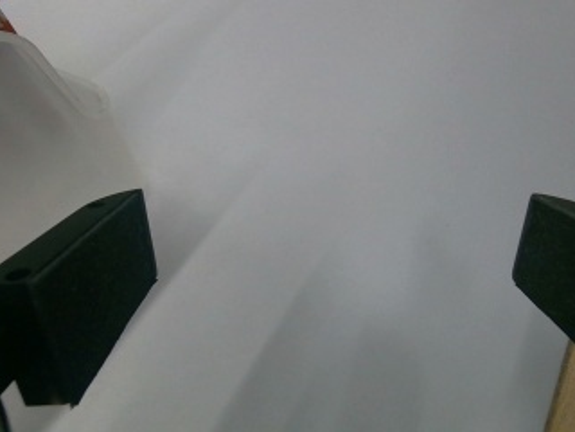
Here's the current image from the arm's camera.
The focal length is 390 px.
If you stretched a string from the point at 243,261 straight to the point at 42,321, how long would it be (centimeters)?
That's roughly 10.1 cm.
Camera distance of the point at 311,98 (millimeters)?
214 mm.
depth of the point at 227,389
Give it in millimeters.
It's roughly 132 mm from the lens.
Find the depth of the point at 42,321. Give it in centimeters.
The point at 42,321 sits about 6.2 cm away.
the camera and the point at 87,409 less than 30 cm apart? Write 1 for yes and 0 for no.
1
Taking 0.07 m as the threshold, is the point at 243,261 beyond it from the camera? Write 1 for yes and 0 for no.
1
